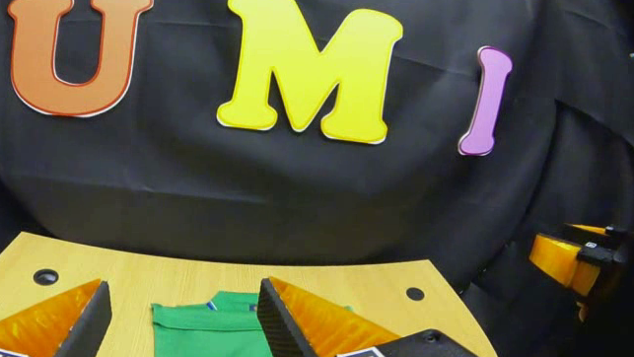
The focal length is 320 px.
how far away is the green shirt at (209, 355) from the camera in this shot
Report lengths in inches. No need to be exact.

Around 17 inches.

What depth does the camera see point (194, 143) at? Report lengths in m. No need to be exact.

It's about 0.52 metres away.

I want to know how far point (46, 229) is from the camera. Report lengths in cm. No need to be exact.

49 centimetres or so.

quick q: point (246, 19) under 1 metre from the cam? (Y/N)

Y.

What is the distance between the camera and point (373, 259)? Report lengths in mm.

Looks like 785 millimetres.

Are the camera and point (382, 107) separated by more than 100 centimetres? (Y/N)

N.

